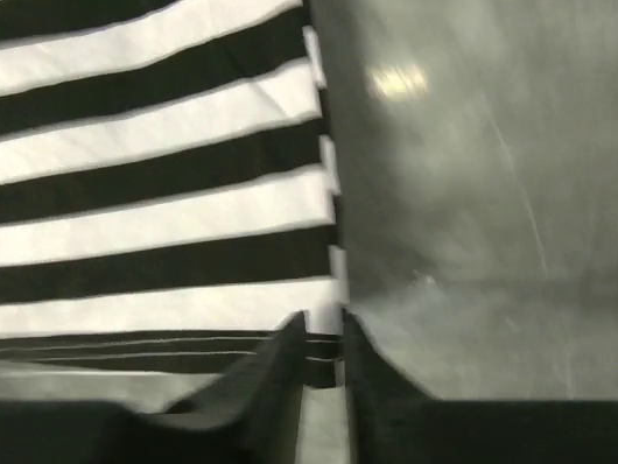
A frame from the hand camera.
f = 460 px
Counting only the direction the gripper points, the striped cloth seen at x=148, y=187 is ahead of the jaw tips by 0.087 m.
The left/right displacement of the striped cloth seen at x=148, y=187 relative to the tool tip is 0.087 m to the left.
